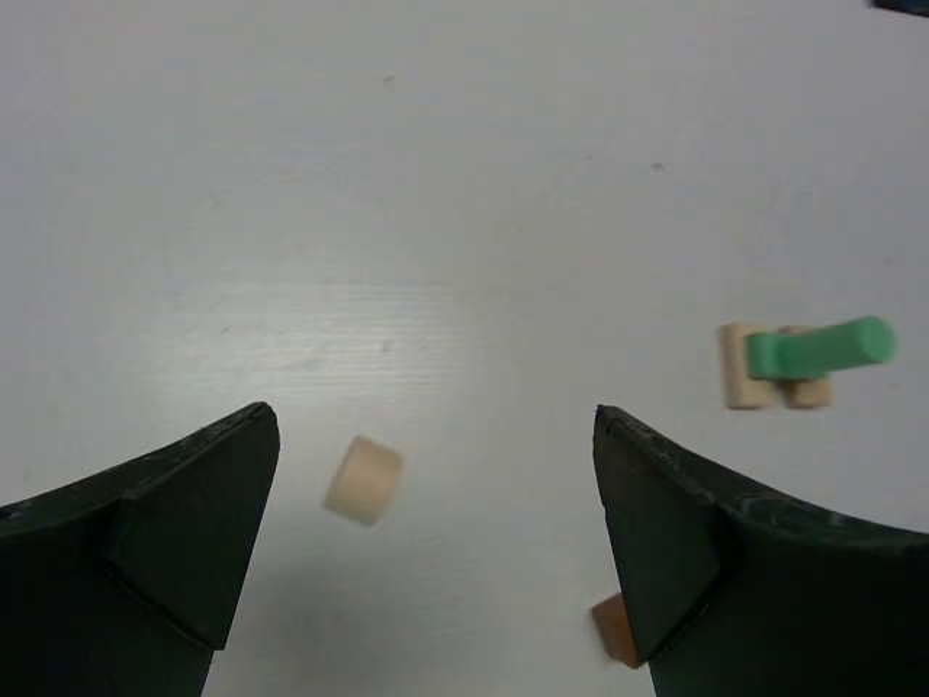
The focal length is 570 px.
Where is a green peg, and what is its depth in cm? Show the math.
Location: (810, 355)
Endpoints: (818, 328), (825, 375)
Size in pixels = sqrt((825 - 818)^2 + (375 - 328)^2) = 48 px
Actual size: about 3.2 cm
Distance from the camera = focal length * actual size / size in pixels = 570 * 3.2 / 48 = 38.0 cm
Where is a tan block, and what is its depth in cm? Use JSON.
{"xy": [746, 392], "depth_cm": 39.8}
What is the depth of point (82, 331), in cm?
29.7
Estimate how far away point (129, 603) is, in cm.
8.3
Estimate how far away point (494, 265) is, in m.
0.37
